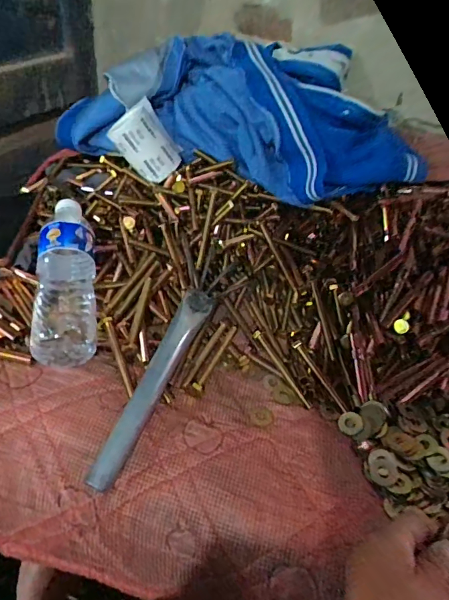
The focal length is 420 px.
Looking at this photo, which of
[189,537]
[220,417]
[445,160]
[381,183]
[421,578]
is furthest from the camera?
[445,160]

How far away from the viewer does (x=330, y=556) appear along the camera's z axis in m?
0.338

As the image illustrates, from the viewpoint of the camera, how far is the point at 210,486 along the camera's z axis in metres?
0.369

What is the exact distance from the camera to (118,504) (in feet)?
1.202

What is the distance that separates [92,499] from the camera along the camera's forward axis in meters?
0.372

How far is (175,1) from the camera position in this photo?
0.661 m

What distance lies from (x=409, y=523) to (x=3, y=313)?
0.432 metres

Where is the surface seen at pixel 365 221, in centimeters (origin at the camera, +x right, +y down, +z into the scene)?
(18.9, -10.4, 56.5)

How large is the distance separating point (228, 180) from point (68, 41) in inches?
17.38

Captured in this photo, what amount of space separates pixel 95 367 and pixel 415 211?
420 millimetres

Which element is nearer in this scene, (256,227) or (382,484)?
(382,484)

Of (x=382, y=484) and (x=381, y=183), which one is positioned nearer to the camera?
(x=382, y=484)

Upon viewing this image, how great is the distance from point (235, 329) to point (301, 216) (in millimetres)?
203

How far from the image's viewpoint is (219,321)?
50.6cm

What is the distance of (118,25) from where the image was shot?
70.5cm

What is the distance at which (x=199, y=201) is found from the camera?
1.827 ft

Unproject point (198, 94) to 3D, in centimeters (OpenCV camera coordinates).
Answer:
(-3.5, -27.9, 57.4)

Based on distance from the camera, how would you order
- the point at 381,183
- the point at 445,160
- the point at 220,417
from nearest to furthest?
the point at 220,417 → the point at 381,183 → the point at 445,160

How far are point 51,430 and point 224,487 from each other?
16.5cm

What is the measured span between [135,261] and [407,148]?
1.332 feet

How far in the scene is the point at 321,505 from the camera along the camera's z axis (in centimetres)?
36.7

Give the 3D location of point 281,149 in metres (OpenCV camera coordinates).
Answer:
(0.072, -0.191, 0.536)

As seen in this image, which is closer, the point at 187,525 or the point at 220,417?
the point at 187,525
